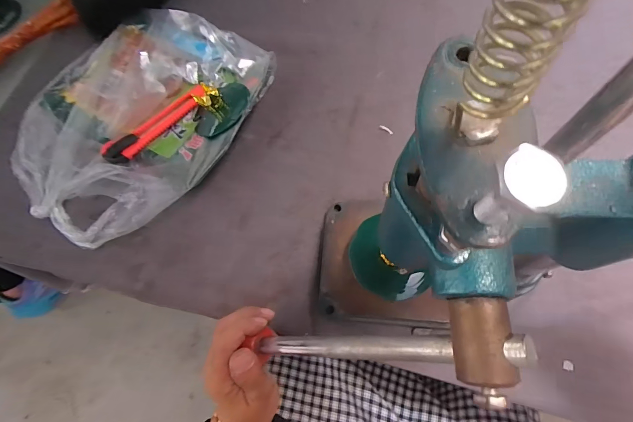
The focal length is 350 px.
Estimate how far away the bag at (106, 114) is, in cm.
38.7
